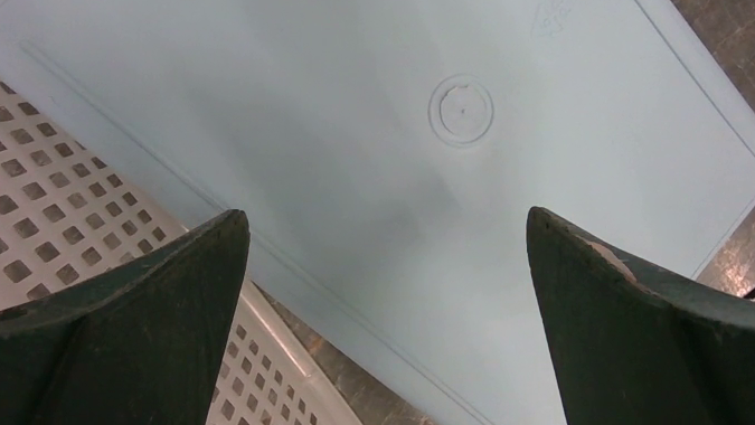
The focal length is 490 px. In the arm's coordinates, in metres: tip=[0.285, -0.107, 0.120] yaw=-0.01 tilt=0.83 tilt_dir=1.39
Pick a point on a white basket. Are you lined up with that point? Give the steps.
White basket: pixel (29, 218)
Where the gripper would land if lowered straight down: (373, 206)
Error right in the image ≈ -0.118 m
Error up in the image ≈ -0.002 m
Image right, in the arm's axes = (cos(yaw), sin(yaw)) = (cos(-0.01), sin(-0.01)) = (1.000, -0.010)
Image up, in the arm's axes = (-sin(yaw), cos(yaw)) = (0.010, 1.000)
Move = error right × image right + error up × image up = -0.118 × (1.000, -0.010) + (-0.002) × (0.010, 1.000) = (-0.118, -0.001) m
Goal = tip + move = (0.285, -0.107) + (-0.118, -0.001) = (0.167, -0.108) m
Distance to move = √((-0.118)² + (-0.001)²) = 0.118 m
Lined up (within 0.02 m)? 0.118 ≥ 0.02, so no
